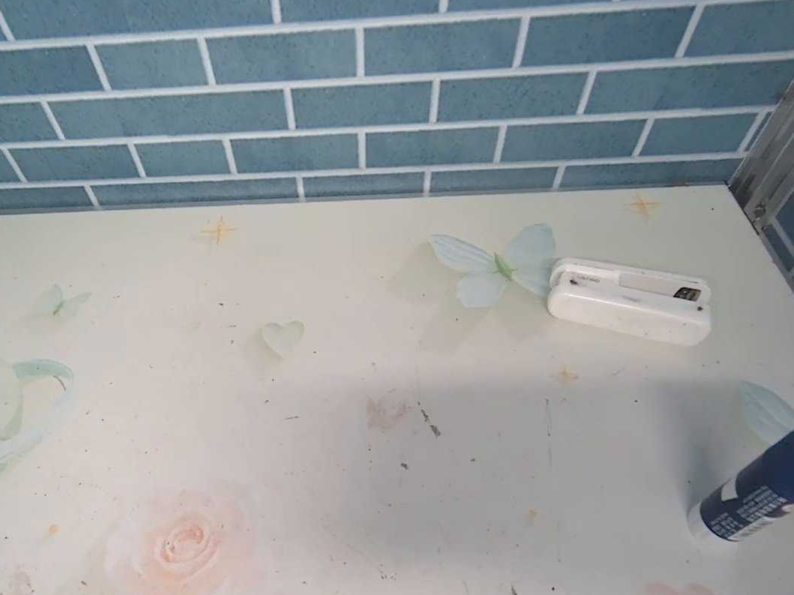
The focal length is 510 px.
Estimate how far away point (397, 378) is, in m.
0.37
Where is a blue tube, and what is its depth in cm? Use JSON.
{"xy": [774, 485], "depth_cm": 23.9}
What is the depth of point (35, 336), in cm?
41.8
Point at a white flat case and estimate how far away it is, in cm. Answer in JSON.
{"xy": [627, 301], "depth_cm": 36.0}
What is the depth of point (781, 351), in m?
0.36
